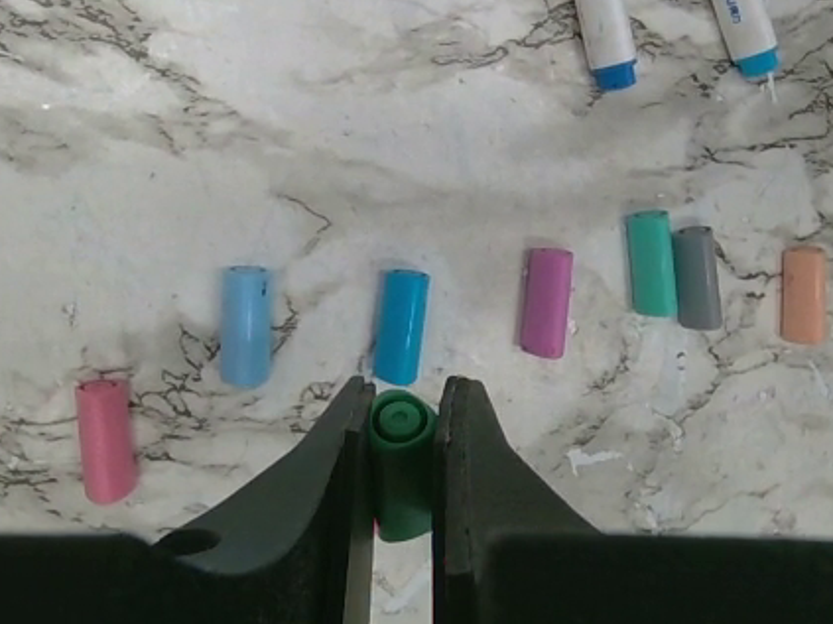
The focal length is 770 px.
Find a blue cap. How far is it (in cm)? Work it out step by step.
Position in the image: (406, 288)
Endpoints: (378, 324), (425, 330)
Apparent size = sqrt((425 - 378)^2 + (330 - 324)^2) = 47 px
Real size ≈ 1.3 cm
Depth = focal length * real size / apparent size = 770 * 1.3 / 47 = 21.3 cm
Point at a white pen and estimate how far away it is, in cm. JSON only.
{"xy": [593, 2], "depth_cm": 20.4}
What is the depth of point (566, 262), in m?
0.219
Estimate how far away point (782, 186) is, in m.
0.241
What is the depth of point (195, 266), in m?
0.200
